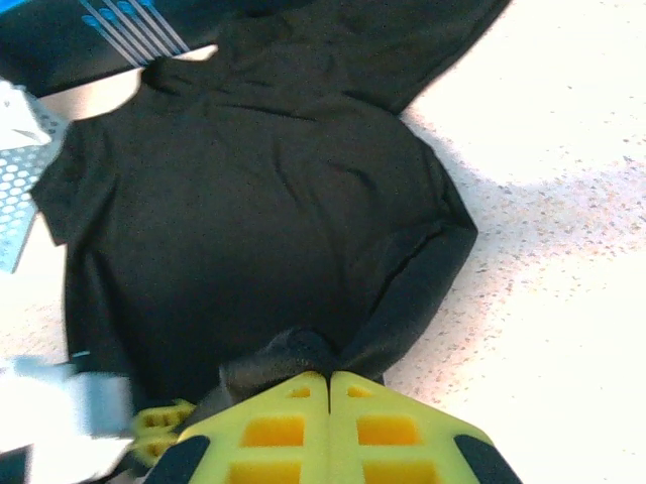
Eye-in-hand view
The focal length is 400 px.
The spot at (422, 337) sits 12.0 inches from the camera.
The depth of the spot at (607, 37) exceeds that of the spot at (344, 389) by 9.9 inches.
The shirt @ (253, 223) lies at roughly 16.0 inches from the camera.
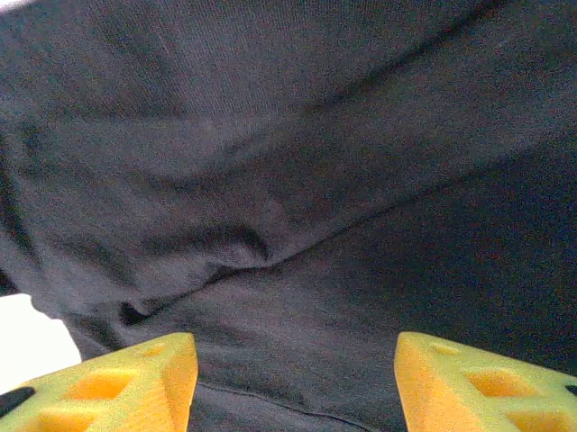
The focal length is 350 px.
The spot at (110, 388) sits 2.9 inches from the camera.
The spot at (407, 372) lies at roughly 3.3 inches from the camera.
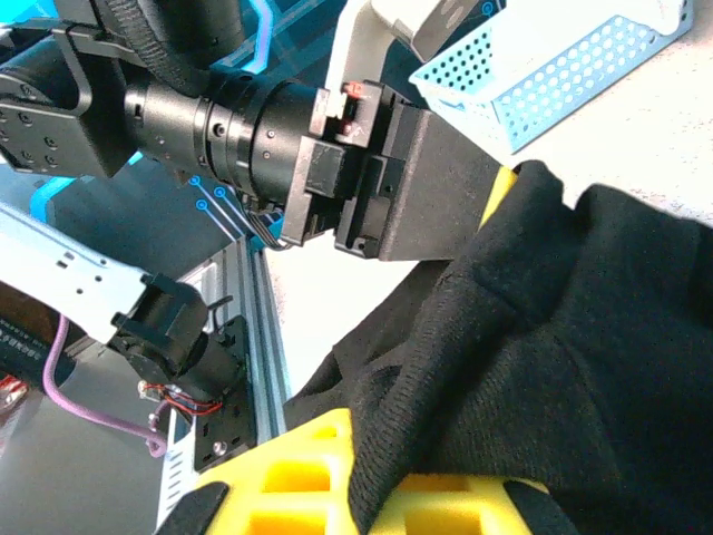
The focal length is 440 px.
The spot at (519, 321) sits 3.3 inches from the camera.
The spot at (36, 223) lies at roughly 14.6 inches from the camera.
